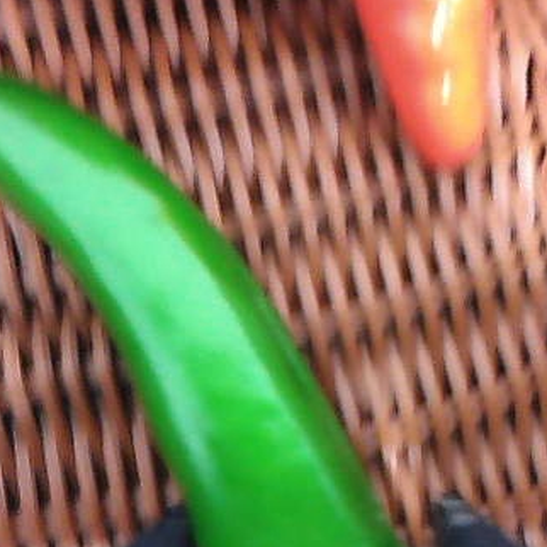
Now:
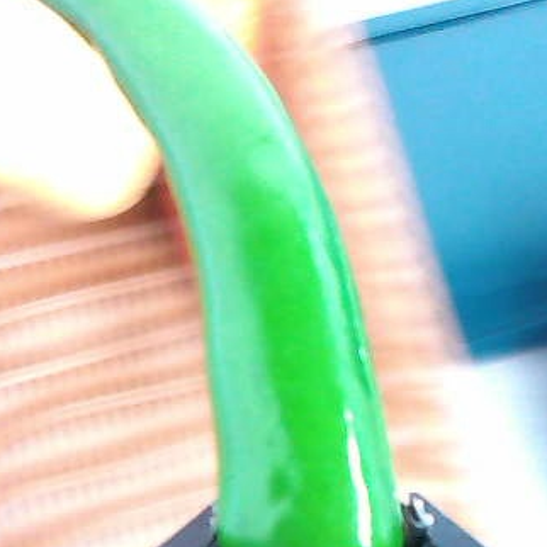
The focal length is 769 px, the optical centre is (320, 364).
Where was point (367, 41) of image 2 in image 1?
out of view
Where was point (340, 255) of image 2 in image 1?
moved
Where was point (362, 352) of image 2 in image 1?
moved
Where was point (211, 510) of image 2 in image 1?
moved
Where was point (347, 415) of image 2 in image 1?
moved
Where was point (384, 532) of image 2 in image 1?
moved
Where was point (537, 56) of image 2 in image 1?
out of view
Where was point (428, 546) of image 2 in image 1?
on the gripper
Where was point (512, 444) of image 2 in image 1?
out of view
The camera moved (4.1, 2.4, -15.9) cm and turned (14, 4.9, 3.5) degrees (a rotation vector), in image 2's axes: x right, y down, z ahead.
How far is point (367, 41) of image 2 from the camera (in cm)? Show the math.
In image 1: out of view, so can't triangulate
Depth by eye ≈ 35.0 cm
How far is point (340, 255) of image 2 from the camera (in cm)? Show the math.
In image 1: it moved, so can't triangulate
Depth by eye ≈ 11.3 cm
